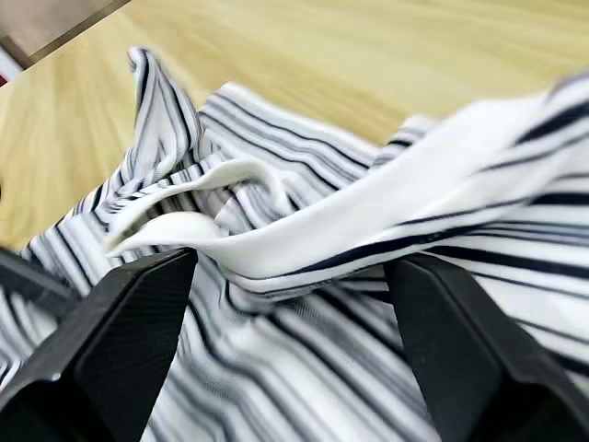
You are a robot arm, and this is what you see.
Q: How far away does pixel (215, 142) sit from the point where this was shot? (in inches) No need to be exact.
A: 7 in.
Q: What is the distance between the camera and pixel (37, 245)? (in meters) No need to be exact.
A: 0.17 m.
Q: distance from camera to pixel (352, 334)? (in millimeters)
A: 95 mm.
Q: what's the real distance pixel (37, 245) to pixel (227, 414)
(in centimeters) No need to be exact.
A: 16 cm.
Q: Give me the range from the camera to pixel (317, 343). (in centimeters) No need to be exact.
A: 10 cm.
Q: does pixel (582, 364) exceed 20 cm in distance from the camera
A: No.
